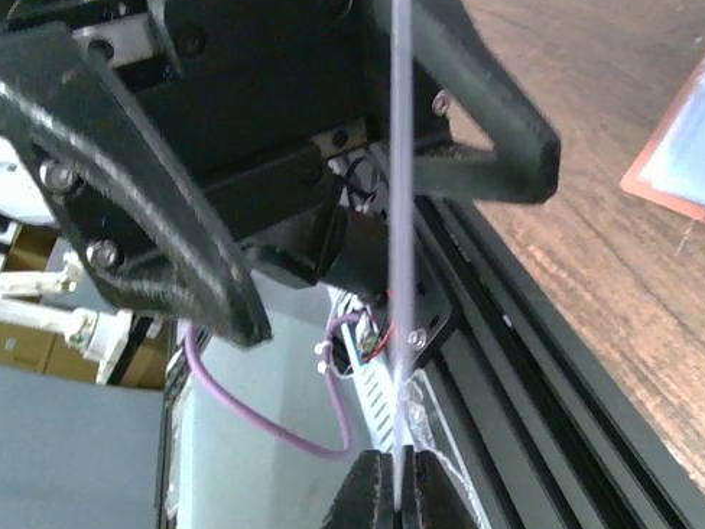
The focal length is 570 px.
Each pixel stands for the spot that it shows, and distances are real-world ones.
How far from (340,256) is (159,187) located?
0.31m

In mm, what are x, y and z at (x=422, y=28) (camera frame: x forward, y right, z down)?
(127, 16, -53)

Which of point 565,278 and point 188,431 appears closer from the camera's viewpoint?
point 565,278

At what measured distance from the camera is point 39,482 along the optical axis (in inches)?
125.20

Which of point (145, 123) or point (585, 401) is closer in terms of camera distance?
point (145, 123)

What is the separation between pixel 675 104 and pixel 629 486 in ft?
0.63

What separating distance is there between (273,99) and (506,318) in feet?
0.81

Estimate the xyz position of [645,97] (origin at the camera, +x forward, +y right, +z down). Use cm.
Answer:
(30.6, 16.3, -9.3)

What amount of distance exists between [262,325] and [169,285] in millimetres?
35

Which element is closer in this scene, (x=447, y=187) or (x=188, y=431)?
(x=447, y=187)

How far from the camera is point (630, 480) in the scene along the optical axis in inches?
9.54

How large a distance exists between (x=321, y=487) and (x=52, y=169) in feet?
1.26

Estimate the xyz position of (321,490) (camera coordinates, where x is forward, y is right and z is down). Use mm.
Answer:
(446, -24, 180)

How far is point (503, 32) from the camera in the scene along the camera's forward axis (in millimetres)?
453

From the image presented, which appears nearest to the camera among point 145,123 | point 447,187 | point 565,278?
point 145,123

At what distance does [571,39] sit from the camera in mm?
377

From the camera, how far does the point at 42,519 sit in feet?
9.97

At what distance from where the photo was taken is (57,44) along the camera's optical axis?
0.11 m

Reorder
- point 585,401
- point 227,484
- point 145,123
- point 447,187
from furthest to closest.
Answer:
point 227,484 → point 585,401 → point 447,187 → point 145,123

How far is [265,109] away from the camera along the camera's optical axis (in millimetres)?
152

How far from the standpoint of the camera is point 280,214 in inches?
6.20

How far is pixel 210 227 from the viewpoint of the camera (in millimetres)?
93

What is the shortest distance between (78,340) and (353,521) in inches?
54.41
